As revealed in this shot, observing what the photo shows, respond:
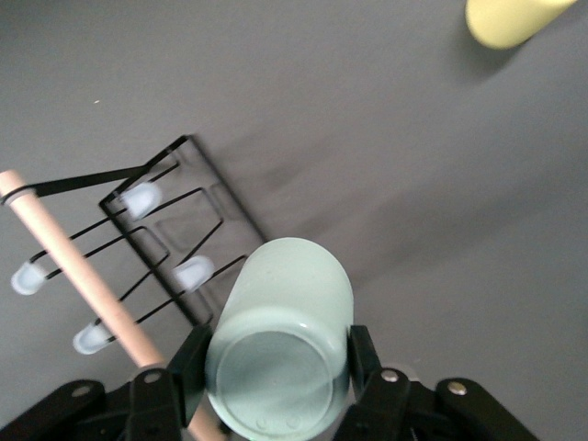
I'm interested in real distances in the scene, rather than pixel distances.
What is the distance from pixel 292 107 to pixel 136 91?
164mm

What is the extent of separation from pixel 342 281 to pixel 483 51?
0.997 ft

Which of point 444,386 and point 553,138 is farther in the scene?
point 553,138

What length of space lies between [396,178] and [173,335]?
317mm

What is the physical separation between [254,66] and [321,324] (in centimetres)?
30.4

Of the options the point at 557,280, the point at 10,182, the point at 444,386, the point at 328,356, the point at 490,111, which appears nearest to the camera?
the point at 444,386

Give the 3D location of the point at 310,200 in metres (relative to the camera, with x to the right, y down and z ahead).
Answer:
(0.016, -0.023, 0.385)

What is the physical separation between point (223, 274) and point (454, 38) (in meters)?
0.34

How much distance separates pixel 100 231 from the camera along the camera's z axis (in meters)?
0.40

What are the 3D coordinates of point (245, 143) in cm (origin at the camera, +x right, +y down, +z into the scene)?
(-5.3, -8.2, 37.5)

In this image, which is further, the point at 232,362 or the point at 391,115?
the point at 391,115

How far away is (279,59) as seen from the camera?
356 mm

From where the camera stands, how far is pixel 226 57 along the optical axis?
0.36 meters

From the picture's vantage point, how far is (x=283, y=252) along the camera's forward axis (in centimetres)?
18.5

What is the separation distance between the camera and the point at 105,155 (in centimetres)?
38.5

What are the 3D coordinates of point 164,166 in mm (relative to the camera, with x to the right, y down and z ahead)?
(-142, -60, 384)

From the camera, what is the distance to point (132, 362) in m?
0.44

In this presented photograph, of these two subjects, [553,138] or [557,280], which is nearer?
[553,138]

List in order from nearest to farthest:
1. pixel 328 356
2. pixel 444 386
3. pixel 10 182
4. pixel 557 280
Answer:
1. pixel 444 386
2. pixel 328 356
3. pixel 10 182
4. pixel 557 280

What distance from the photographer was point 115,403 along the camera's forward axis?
0.352 feet

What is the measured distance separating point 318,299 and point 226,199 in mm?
264

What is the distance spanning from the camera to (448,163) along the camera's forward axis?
1.216ft

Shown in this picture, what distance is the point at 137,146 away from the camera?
38.1 cm
